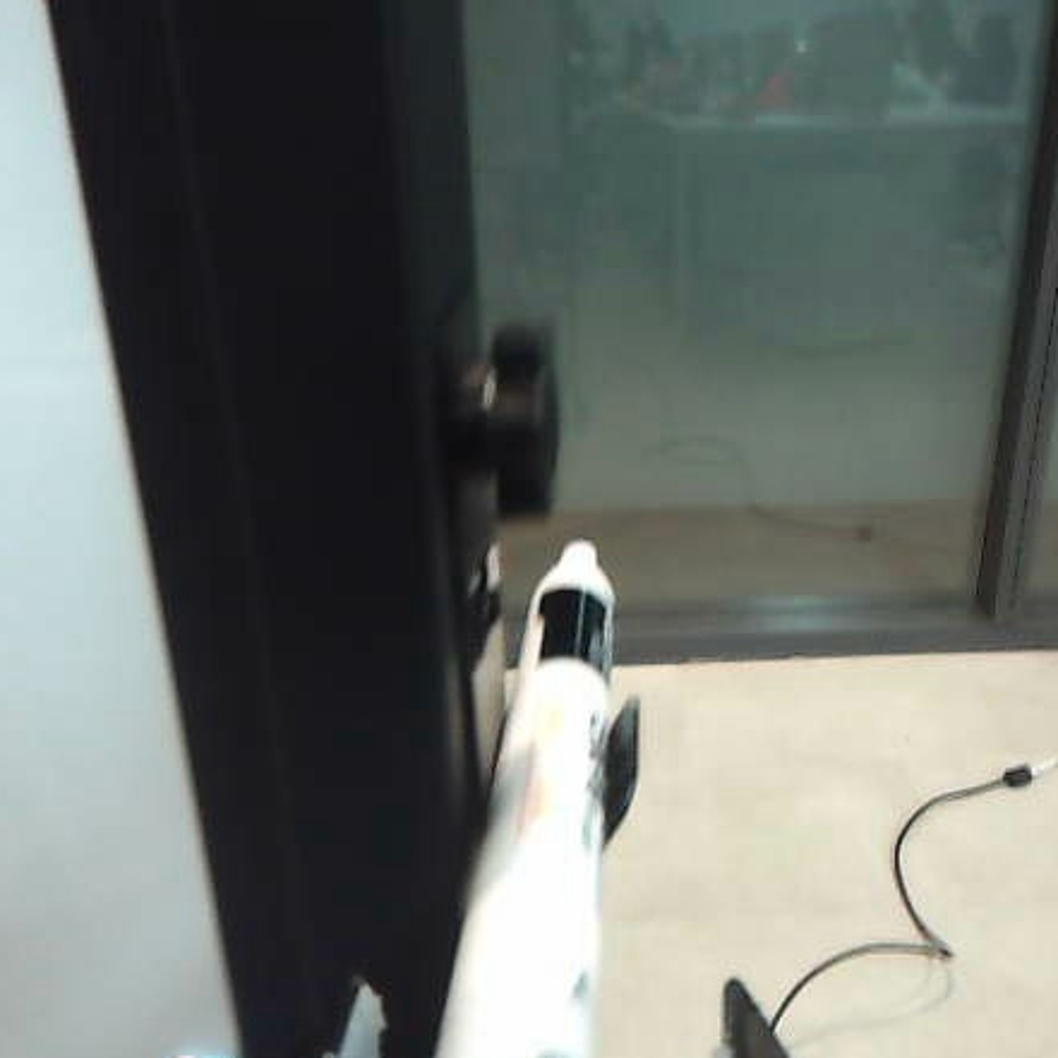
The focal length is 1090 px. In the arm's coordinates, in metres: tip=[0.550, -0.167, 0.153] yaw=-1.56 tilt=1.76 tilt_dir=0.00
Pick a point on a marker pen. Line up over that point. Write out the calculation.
Marker pen: at (540, 819)
Where the gripper would land: (555, 1056)
Error right in the picture ≈ -0.005 m
Error up in the picture ≈ 0.034 m
Picture right, in the arm's axes = (cos(yaw), sin(yaw)) = (cos(-1.56), sin(-1.56)) = (0.011, -1.000)
Picture up, in the arm's axes = (-sin(yaw), cos(yaw)) = (1.000, 0.011)
Move = error right × picture right + error up × picture up = -0.005 × (0.011, -1.000) + 0.034 × (1.000, 0.011) = (0.034, 0.005) m
Goal = tip + move = (0.550, -0.167) + (0.034, 0.005) = (0.584, -0.162) m
Distance to move = √(0.034² + 0.005²) = 0.034 m
Already lined up (within 0.02 m)? 0.034 ≥ 0.02, so no
